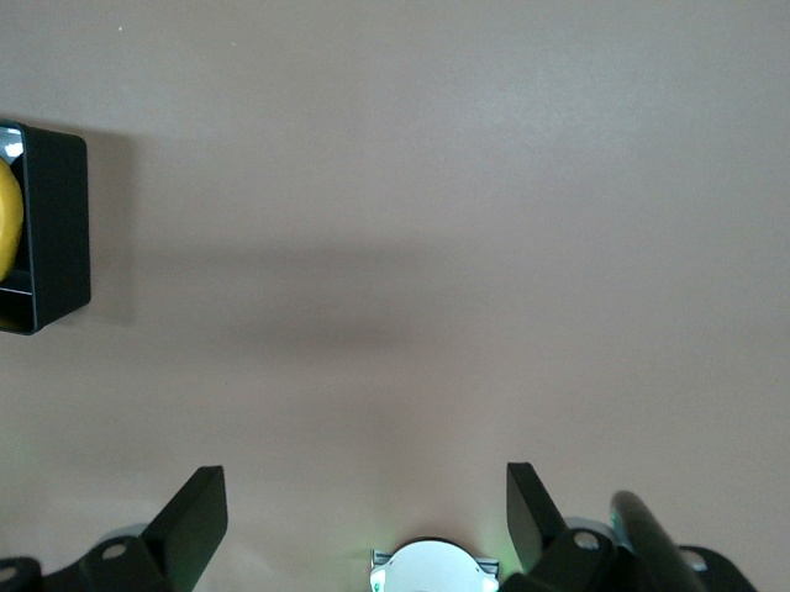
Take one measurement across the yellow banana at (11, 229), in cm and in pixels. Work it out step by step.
Actual span ≈ 11.9 cm
Edge pixels: (11, 172), (11, 269)
Apparent span = 269 − 172 = 97 px
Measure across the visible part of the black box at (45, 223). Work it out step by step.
Actual span ≈ 22.3 cm
Edge pixels: (45, 131), (45, 324)
Apparent span = 324 − 131 = 193 px
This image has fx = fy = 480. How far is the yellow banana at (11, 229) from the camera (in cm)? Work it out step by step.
Depth = focal length × actual span / apparent span = 480 × 11.9 / 97 = 58.9 cm
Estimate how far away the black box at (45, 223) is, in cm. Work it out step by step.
Depth = focal length × actual span / apparent span = 480 × 22.3 / 193 = 55.5 cm
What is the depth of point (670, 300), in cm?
56.7
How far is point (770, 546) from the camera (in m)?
0.636
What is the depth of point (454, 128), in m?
0.545
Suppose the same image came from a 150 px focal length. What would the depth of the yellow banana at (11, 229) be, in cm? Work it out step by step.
Depth = focal length × actual span / apparent span = 150 × 11.9 / 97 = 18.4 cm
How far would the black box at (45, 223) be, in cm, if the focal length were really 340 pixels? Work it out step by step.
Depth = focal length × actual span / apparent span = 340 × 22.3 / 193 = 39.3 cm
